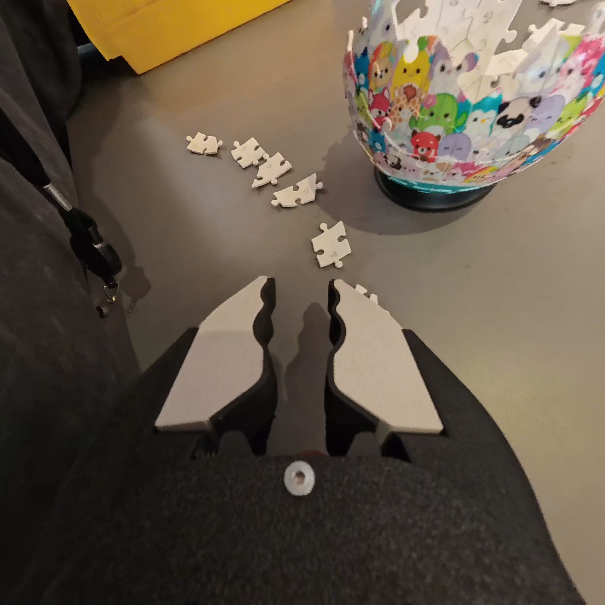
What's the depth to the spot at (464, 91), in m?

0.099 m.

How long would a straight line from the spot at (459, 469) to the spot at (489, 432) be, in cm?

1.4 cm.

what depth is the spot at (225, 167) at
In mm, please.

250 mm.

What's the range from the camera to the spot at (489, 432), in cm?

6.1 cm.

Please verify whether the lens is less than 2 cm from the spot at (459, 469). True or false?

False.

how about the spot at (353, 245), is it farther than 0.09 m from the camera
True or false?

True.

